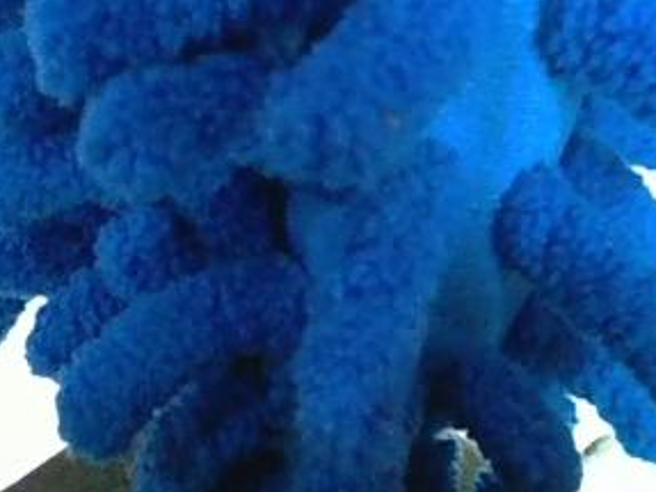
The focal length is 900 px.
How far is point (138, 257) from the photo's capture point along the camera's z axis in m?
0.077

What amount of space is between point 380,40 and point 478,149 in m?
0.013

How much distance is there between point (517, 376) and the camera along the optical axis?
0.080m

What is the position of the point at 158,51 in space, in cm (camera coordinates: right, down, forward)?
(-1.3, -1.5, 6.9)

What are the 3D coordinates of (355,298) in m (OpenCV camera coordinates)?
(0.002, 0.004, 0.071)

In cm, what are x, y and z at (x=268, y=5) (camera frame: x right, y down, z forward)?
(-0.5, -1.9, 7.0)

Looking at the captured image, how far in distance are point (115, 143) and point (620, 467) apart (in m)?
0.259

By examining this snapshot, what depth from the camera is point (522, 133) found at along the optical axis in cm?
7.7

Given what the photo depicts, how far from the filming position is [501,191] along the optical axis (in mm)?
77

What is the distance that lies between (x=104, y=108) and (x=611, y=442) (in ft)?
0.833

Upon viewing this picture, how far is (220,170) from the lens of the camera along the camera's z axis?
0.074 metres

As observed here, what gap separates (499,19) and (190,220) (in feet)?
0.100

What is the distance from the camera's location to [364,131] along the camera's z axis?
68 mm

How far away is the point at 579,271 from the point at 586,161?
14 millimetres

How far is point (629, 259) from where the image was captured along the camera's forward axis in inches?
3.01

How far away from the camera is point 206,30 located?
7.0cm

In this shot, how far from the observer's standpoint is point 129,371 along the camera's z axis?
3.00 inches

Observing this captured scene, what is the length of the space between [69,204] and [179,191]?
0.012 meters
